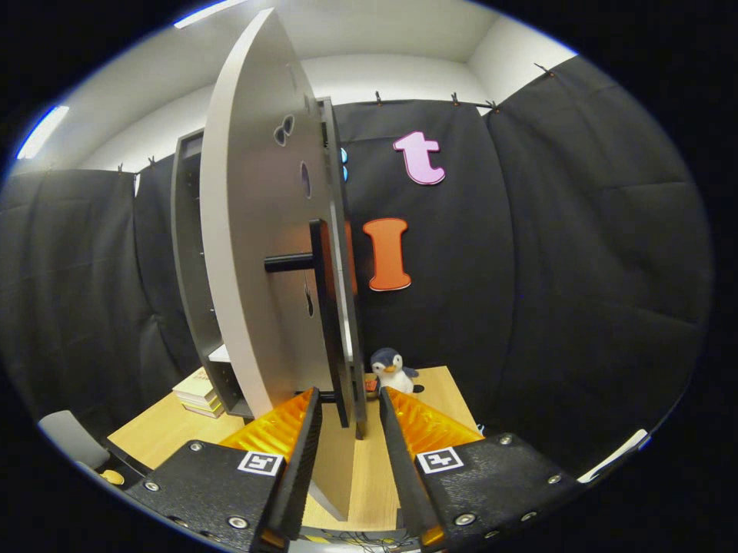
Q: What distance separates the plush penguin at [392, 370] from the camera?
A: 69.6 cm
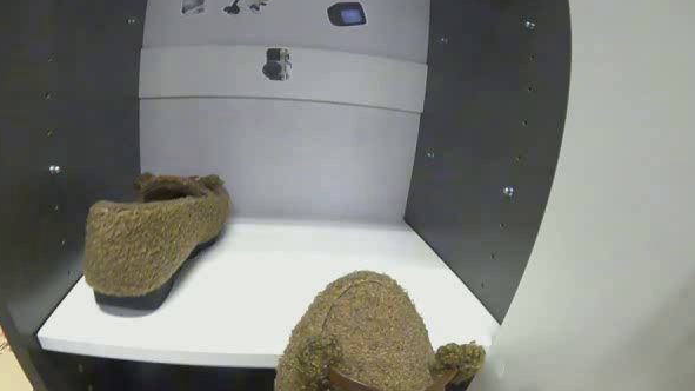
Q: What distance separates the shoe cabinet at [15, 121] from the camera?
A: 17.4 cm
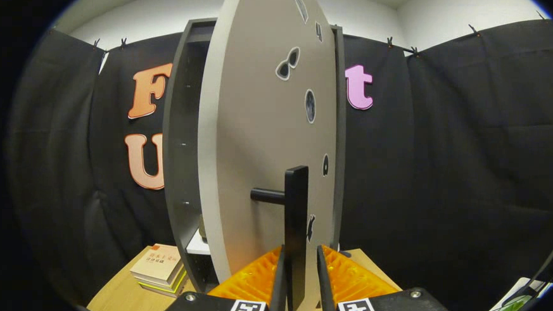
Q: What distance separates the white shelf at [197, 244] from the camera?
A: 42.7 cm
